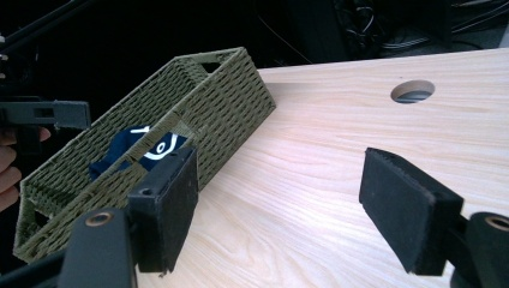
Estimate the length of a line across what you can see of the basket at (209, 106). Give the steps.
Physical span ~ 37.5 cm
Opposite edges: (19, 257), (254, 69)
Span in the image = sqrt((254 - 19)**2 + (257 - 69)**2) = 301 px
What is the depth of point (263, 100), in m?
0.446
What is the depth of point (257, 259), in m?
0.270
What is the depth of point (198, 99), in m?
0.369
